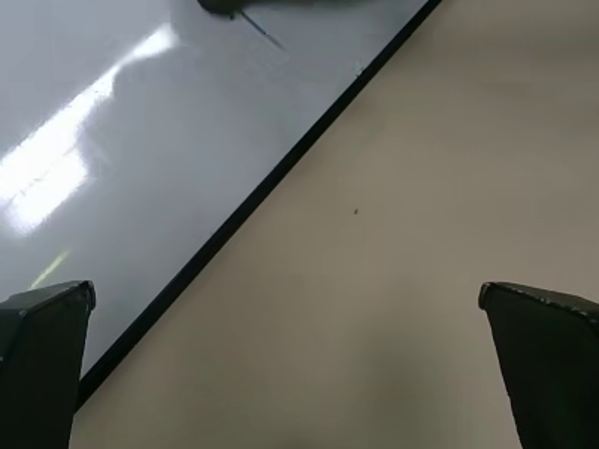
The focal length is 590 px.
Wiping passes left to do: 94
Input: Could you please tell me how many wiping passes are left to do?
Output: 94 passes
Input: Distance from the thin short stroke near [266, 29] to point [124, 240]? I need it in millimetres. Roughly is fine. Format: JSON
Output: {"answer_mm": 89}
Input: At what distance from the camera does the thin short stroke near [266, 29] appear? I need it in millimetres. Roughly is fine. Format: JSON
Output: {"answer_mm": 198}
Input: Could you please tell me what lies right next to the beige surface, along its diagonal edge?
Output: A black strip runs along the edge of the beige surface, with a glossy grey-white board on its other side.
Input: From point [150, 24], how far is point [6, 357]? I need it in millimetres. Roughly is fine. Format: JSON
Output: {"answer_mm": 136}
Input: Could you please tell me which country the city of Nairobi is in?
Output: Kenya
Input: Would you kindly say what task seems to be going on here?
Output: It isn't certain, but the gripper may be about to wipe or mark the glossy board.
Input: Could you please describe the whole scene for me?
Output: A glossy grey-white board with bright reflections fills the upper left, bordered by a diagonal black strip, and a plain beige surface fills the rest. Two dark gripper jaws show at the lower left and lower right. A dark object is partly visible at the top edge, near a thin dark line on the board.
